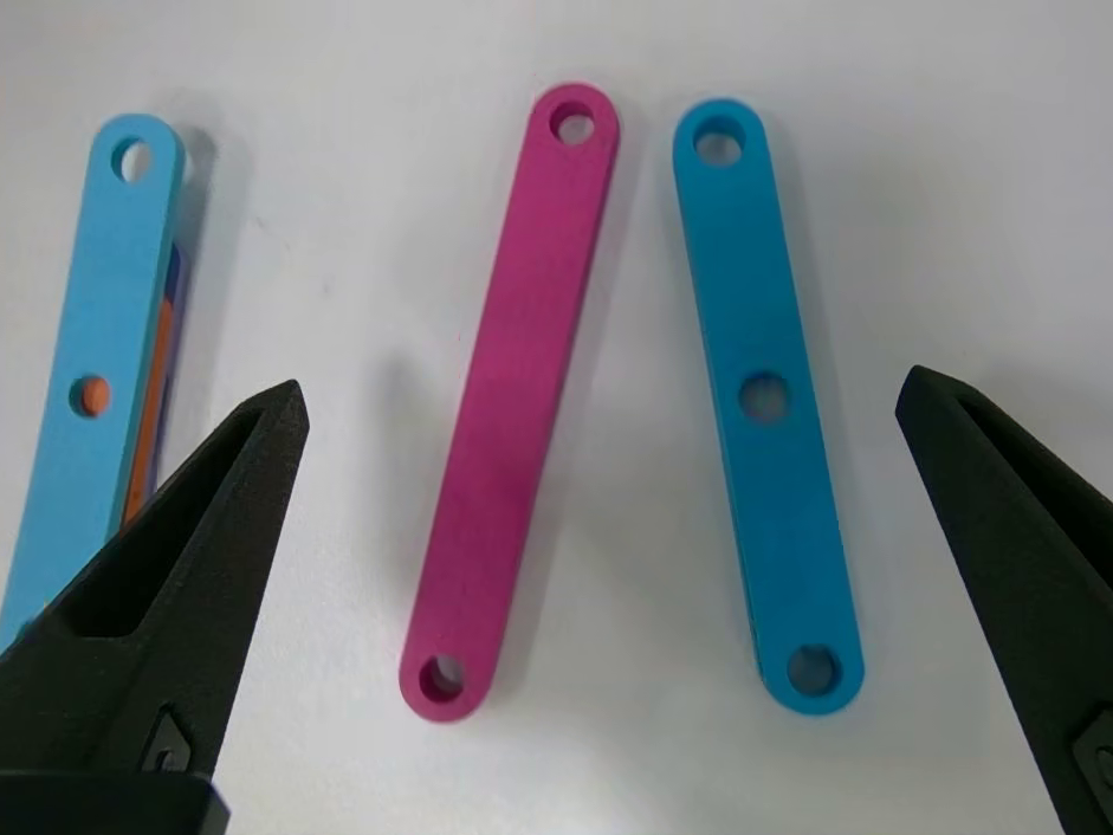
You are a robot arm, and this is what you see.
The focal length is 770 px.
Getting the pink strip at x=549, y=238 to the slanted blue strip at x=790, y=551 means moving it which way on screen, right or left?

Right

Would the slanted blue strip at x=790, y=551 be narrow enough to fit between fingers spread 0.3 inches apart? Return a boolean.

False

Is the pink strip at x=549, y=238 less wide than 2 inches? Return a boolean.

True

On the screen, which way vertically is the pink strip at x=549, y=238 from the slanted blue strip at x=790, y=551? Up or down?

Up

